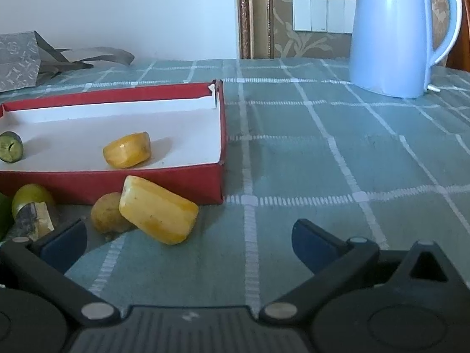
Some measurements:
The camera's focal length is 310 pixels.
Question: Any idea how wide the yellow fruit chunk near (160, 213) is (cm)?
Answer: That'd be about 3.0 centimeters.

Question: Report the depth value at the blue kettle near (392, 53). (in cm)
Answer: Depth: 40.1 centimeters.

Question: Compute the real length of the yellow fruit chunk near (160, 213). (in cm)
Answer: Around 4.8 centimeters long.

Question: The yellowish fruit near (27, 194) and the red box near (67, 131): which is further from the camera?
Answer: The red box is the more distant one.

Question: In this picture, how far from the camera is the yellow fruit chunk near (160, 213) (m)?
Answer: 0.185 meters, roughly.

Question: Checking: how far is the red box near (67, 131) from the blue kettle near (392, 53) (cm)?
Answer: About 48.9 centimeters, straight-line.

